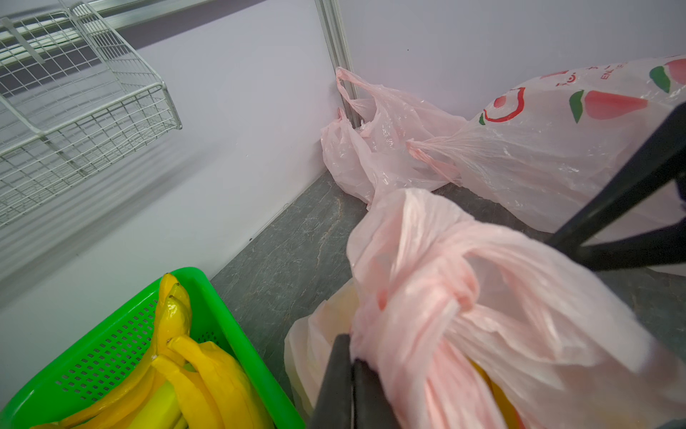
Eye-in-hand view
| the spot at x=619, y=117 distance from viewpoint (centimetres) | 25.6 |
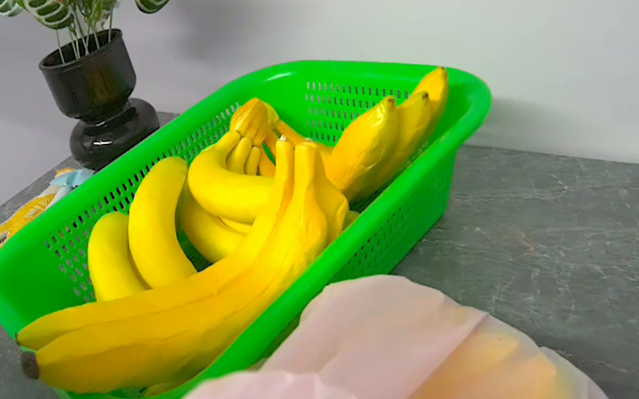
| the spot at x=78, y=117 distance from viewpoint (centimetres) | 49.8 |
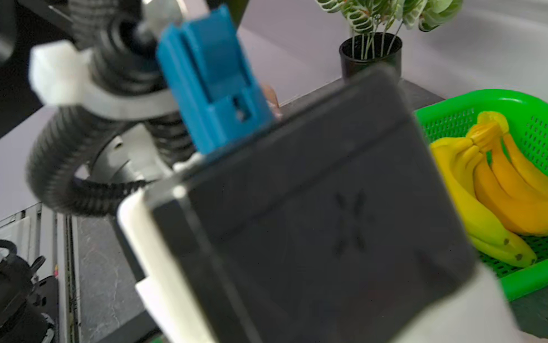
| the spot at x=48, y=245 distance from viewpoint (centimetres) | 64.3 |
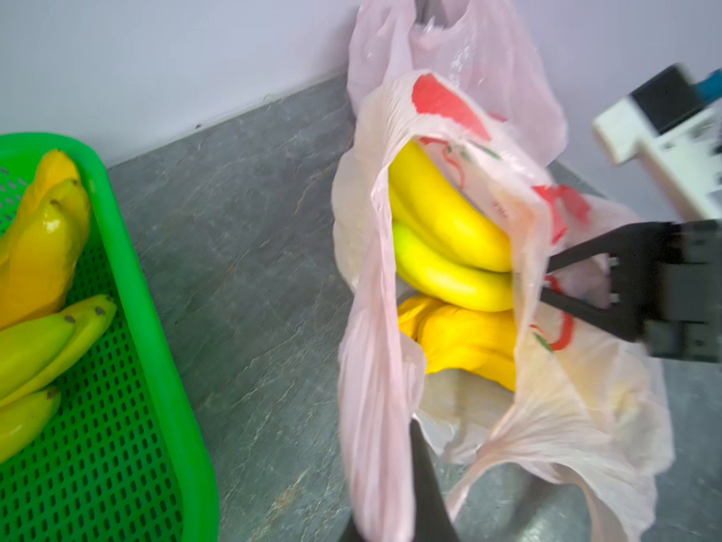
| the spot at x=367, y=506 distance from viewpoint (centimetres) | 6.6 |
